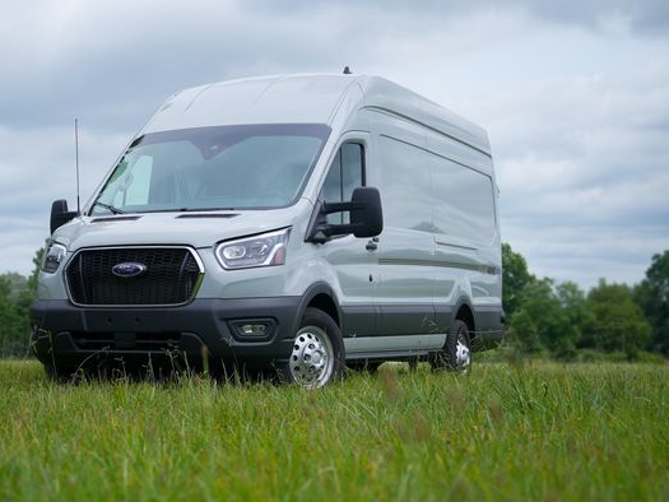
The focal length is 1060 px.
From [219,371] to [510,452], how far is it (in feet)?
14.8

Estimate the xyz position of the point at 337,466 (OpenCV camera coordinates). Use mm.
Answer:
(9, 773, 3778)

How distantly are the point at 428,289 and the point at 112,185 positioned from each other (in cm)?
351

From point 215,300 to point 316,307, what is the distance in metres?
1.19

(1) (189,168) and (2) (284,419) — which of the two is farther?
(1) (189,168)

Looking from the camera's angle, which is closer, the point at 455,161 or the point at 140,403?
the point at 140,403

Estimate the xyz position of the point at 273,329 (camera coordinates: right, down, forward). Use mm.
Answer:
(-474, 608, 8169)

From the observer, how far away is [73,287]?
8.46 meters

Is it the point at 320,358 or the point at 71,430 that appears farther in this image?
the point at 320,358

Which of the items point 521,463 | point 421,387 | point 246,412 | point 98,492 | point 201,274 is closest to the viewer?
point 98,492

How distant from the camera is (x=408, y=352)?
10695 millimetres

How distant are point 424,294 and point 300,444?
263 inches

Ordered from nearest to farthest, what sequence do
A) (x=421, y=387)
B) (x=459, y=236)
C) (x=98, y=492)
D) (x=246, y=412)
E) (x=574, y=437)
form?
(x=98, y=492) → (x=574, y=437) → (x=246, y=412) → (x=421, y=387) → (x=459, y=236)

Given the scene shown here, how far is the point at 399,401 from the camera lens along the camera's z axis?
591 centimetres

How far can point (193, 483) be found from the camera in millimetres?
3357

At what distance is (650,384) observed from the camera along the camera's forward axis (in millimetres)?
7506

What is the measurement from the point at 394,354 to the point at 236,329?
2.79 m

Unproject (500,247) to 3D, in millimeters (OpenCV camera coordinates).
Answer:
(2219, -42, 14346)

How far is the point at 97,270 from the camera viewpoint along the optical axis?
8.34 m

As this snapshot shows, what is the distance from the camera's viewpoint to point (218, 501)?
313 centimetres

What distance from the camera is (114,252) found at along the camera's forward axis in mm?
8280

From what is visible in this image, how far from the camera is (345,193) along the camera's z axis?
941cm

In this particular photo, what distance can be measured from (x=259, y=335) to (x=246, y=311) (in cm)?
24
